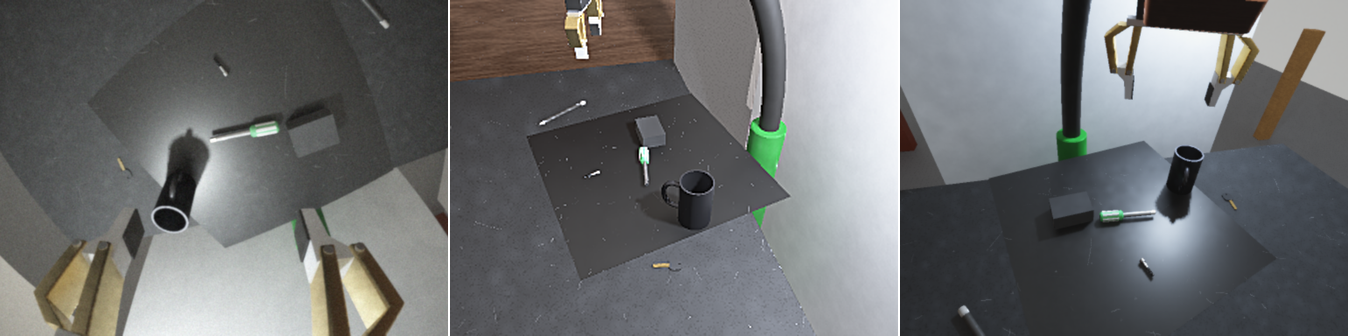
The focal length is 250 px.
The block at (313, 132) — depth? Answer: About 380 millimetres
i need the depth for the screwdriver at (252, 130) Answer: About 400 millimetres
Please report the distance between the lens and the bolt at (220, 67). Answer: About 356 millimetres
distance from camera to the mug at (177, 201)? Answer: About 407 millimetres
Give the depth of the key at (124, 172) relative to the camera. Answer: About 482 millimetres
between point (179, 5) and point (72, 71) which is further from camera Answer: Point (72, 71)
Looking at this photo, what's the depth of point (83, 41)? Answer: About 340 millimetres
